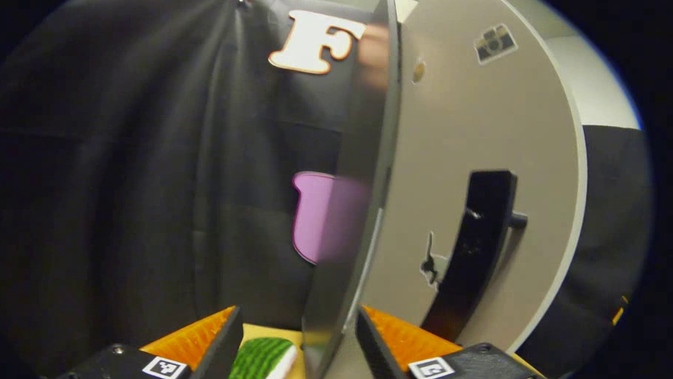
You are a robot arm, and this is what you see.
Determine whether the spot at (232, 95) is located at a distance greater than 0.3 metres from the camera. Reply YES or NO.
YES
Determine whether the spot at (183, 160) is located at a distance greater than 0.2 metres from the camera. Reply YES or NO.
YES
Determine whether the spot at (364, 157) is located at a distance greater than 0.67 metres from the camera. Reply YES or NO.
NO
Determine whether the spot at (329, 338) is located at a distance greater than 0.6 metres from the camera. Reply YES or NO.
NO
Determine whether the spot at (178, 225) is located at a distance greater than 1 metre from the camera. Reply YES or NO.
NO
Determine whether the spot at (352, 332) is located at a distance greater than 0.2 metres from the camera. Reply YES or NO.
YES
